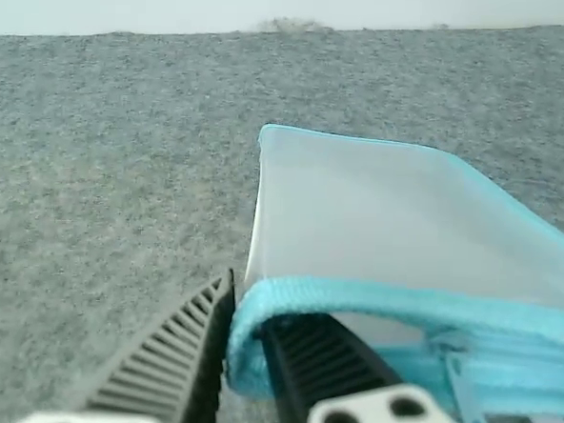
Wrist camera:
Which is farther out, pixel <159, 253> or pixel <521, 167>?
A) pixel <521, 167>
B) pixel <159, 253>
A
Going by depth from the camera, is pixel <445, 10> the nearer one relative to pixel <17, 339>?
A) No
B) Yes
A
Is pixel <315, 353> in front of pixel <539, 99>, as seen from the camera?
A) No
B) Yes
B
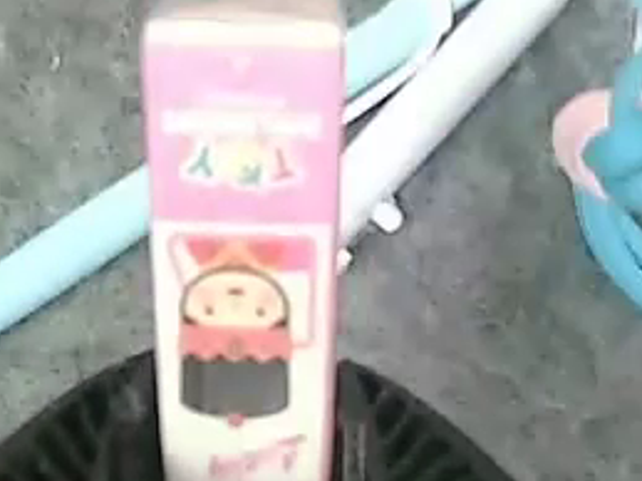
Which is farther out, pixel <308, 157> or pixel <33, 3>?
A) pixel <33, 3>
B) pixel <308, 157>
A
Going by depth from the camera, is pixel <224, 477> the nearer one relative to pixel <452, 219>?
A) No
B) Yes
B
